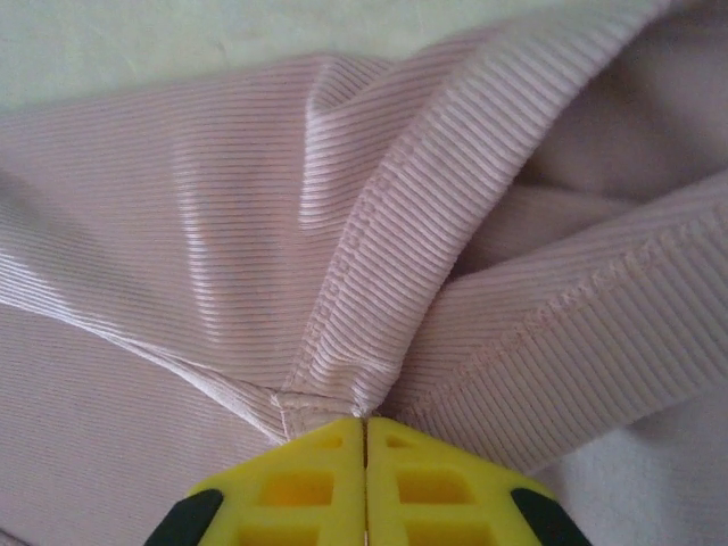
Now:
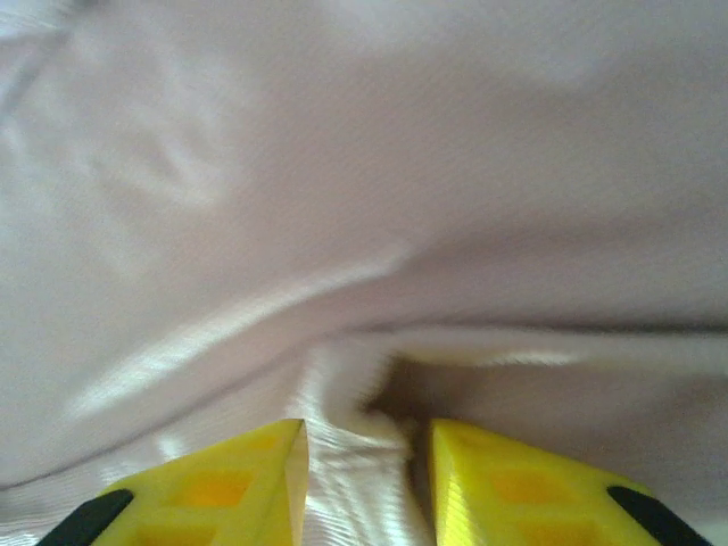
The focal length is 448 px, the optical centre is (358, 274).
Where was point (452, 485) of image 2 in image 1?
on the gripper
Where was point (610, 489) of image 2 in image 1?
on the gripper
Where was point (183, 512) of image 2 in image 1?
on the gripper
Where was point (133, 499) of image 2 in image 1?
on the gripper
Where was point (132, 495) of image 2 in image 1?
on the gripper
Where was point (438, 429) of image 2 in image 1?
on the gripper
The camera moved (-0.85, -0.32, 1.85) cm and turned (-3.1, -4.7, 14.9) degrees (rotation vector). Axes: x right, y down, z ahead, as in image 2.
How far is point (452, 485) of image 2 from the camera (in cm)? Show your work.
In image 1: it moves with the camera, so can't triangulate
Depth ≈ 7.0 cm
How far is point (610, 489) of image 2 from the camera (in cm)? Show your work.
In image 1: it moves with the camera, so can't triangulate
Depth ≈ 6.2 cm
